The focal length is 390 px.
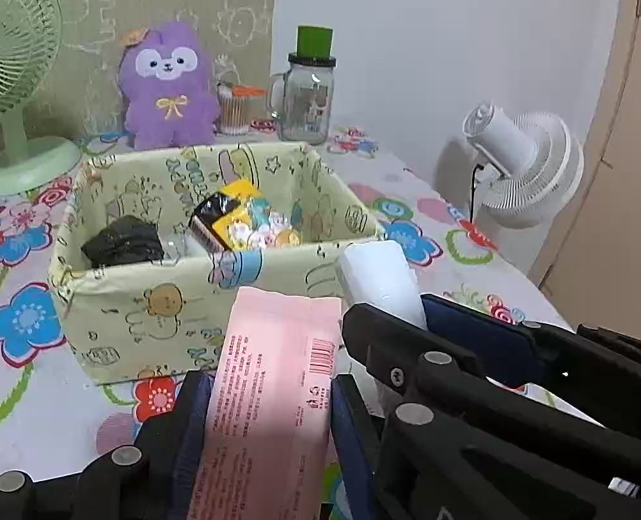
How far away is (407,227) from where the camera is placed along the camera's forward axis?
440 mm

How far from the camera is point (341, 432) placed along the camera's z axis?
97 mm

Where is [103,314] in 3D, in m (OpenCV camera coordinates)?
(-0.112, 0.028, 0.181)

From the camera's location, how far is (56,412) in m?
0.199

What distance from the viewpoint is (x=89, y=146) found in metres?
0.526

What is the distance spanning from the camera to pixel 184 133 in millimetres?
506

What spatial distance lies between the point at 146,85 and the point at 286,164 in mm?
296

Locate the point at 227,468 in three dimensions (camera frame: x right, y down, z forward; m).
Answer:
(-0.025, 0.059, 0.098)

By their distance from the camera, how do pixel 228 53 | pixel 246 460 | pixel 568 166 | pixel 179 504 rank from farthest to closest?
pixel 568 166 > pixel 228 53 > pixel 246 460 > pixel 179 504

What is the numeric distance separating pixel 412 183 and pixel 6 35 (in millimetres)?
547

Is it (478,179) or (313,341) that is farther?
(478,179)

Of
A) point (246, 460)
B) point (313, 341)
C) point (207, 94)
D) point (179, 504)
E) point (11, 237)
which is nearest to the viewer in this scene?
point (179, 504)

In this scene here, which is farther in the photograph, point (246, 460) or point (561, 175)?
point (561, 175)

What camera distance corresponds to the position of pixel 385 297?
0.449ft

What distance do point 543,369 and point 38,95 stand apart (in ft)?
2.342

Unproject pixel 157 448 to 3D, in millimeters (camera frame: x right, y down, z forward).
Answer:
(-34, 41, 73)

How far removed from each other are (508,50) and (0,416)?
111.0 cm

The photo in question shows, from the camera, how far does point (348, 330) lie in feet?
0.421

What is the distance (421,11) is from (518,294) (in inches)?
23.94

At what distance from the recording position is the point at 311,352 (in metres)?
0.125

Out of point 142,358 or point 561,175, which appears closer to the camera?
point 142,358

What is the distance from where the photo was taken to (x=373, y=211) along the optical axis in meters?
0.458

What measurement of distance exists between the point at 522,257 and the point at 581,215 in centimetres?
28.3
